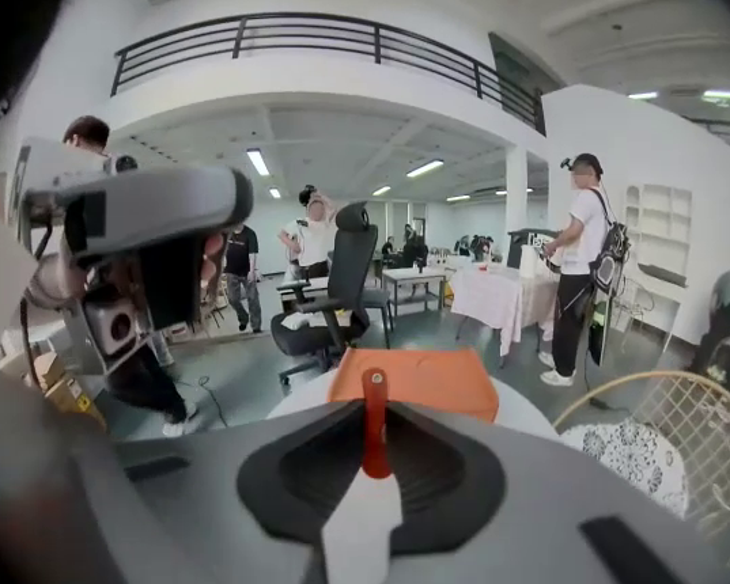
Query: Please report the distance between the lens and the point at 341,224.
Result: Looks like 134.6 centimeters.
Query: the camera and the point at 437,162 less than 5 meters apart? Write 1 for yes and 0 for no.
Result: 1
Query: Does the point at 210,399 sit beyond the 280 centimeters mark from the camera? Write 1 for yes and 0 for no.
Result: 0
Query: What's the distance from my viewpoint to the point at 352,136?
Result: The point at 352,136 sits about 286.1 centimeters away.
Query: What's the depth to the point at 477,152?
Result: I'd estimate 319.9 centimeters.
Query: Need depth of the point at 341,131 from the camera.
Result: It's 267.6 centimeters away.
